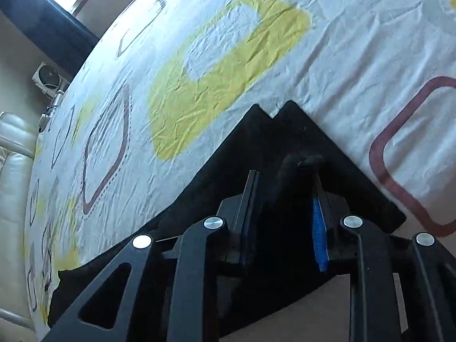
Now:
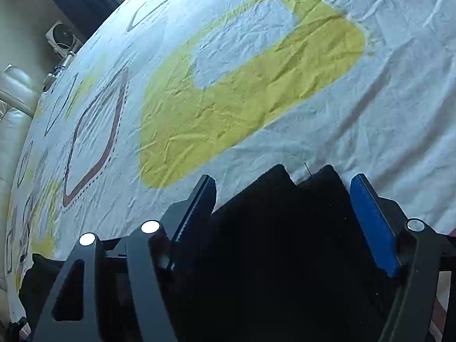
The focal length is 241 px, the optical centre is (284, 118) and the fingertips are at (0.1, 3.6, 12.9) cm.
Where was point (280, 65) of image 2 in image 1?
[252, 50]
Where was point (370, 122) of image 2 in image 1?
[317, 70]
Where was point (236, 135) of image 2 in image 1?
[227, 102]
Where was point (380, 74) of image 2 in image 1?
[321, 39]
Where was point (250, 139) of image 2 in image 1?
[237, 102]
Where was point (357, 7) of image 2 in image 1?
out of view
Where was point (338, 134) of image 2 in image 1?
[296, 82]
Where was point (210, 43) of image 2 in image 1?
[197, 48]
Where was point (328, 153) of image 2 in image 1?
[291, 95]
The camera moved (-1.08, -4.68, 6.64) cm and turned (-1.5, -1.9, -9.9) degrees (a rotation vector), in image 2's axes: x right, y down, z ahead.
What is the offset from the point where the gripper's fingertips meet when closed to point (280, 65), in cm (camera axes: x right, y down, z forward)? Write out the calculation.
Match in image 1: (252, 50)
Lens distortion: too large to triangulate
Depth by eye ≈ 21.1 cm
Right of the camera ≈ -0.4 cm
Down from the camera ≈ -4.8 cm
From the fingertips = (right, down, depth) - fingertips = (-0.4, -4.8, 21.1) - (0.1, 3.6, 12.9) = (-0.5, -8.4, 8.2) cm
Between the fingers? no
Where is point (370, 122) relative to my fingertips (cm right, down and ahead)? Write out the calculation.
Match in image 1: (317, 70)
Lens distortion: small
With the camera's turn undone = (317, 70) rotated by (1.5, 1.9, 9.9) degrees = (334, 70)
Shift in y = 70 - 122 = -52 px
Pixels from centre = 70 - 118 = -48 px
Depth = (focal length · move down - pixels from centre · move ahead) / shift = (241 · (-4.68) - (-48) · 6.64) / (-52) = (-1127.88 - (-318.72)) / (-52) = -809.16 / (-52) = 15.6 cm
Right of the camera ≈ 5.8 cm
Down from the camera ≈ 0.3 cm
From the fingertips = (right, down, depth) - fingertips = (5.8, 0.3, 15.6) - (0.1, 3.6, 12.9) = (5.7, -3.3, 2.7) cm
Between the fingers? no
